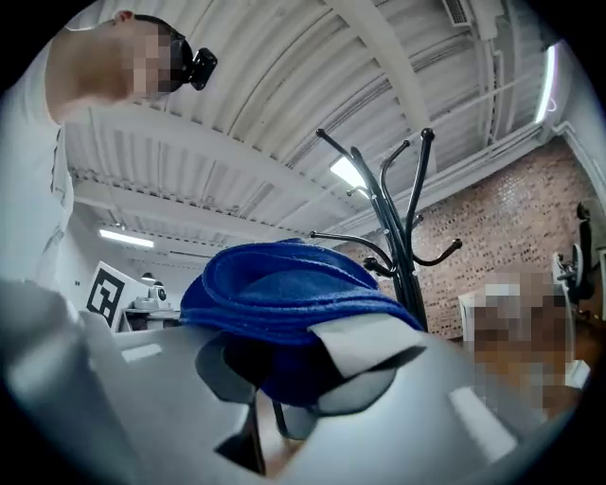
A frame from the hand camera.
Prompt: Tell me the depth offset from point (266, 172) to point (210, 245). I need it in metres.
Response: Relative to point (266, 172), point (210, 245) is further back by 2.13 m.

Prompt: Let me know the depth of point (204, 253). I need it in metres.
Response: Looking through the camera, point (204, 253) is about 3.57 m away.

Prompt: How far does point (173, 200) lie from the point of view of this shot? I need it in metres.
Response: Seen from the camera, point (173, 200) lies at a depth of 1.78 m.

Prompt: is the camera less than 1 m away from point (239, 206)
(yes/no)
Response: no

